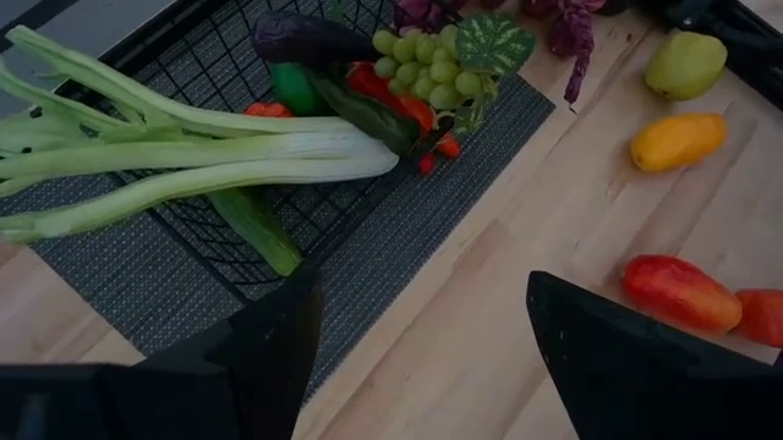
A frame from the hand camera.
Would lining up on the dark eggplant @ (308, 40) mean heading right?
No

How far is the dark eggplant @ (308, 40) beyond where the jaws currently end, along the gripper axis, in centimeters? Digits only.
26.5

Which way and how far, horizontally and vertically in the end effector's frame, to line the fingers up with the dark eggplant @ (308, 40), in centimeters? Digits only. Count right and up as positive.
[-8.2, 8.7]

